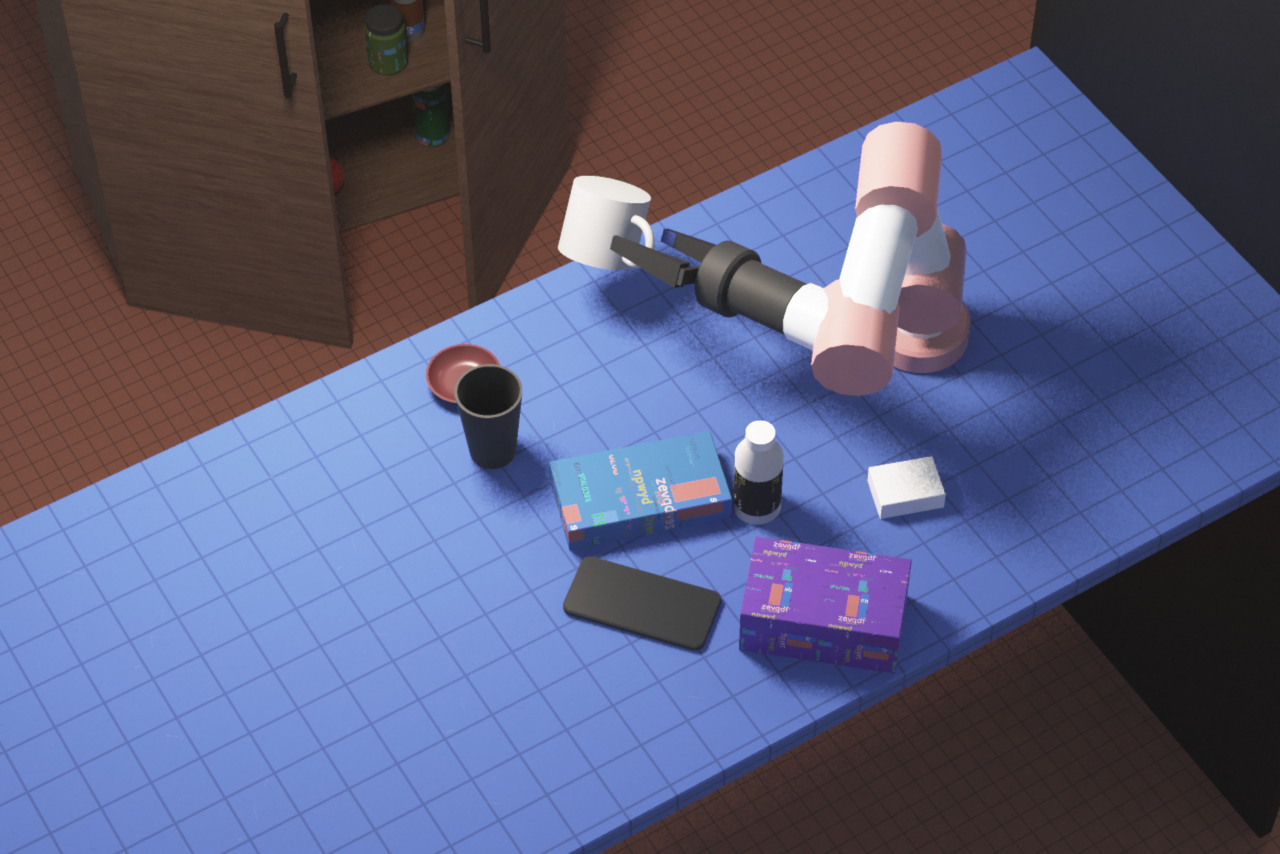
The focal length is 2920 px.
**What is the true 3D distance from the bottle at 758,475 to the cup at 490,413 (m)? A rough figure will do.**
0.3 meters

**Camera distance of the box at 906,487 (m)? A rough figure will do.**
3.1 meters

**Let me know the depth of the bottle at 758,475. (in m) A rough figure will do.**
3.0 meters

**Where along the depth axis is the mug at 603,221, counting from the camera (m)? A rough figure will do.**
3.1 meters

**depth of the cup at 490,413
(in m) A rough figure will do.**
3.1 meters

